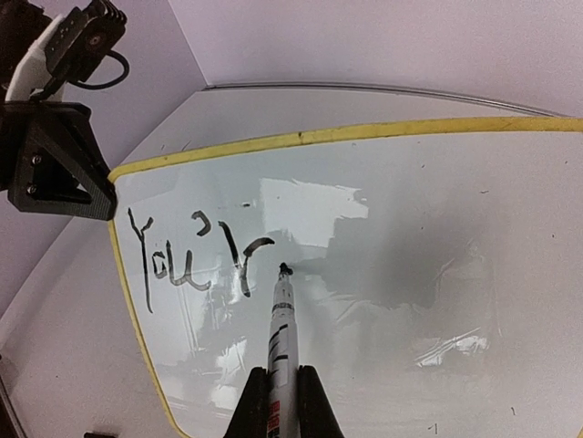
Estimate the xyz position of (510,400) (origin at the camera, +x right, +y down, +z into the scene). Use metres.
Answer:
(0.123, 0.098, 0.121)

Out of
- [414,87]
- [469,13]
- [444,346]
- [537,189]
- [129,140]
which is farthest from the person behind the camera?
[129,140]

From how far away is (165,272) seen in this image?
6.59 inches

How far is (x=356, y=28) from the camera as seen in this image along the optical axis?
45.7 centimetres

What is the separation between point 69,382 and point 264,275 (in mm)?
333

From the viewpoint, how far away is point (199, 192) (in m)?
0.149

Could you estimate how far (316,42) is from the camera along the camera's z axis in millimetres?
518

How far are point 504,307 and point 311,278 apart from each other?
0.304 feet

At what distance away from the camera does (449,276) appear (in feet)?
0.399

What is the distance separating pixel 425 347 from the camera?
13.1 centimetres

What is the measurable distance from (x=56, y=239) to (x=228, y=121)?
39.5 cm

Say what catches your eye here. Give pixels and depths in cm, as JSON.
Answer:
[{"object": "whiteboard", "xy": [410, 274], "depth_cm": 12.7}]

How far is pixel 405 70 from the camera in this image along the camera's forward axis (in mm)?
474

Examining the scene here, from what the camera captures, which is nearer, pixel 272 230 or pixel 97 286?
pixel 272 230

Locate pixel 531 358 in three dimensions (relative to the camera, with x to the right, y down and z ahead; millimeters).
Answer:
(125, 70, 115)

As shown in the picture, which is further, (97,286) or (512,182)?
(97,286)

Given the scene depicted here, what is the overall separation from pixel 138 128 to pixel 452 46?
0.632 m

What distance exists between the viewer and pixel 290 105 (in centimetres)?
52.4
